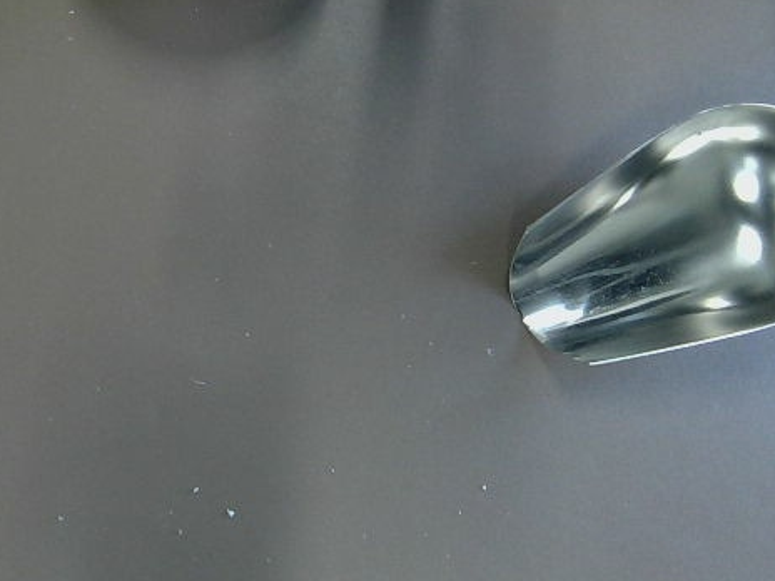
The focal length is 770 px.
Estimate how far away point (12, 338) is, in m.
0.373
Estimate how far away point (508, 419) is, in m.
0.362
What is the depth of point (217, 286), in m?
0.374
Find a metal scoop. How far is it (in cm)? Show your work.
Pixel: (685, 247)
Endpoints: (648, 142), (693, 344)
Size in the image = √((693 − 648)² + (344 − 142)²) = 207 px
Real size ≈ 9.6 cm
Distance from the camera = focal length × real size / size in the image = 770 × 9.6 / 207 = 35.7 cm
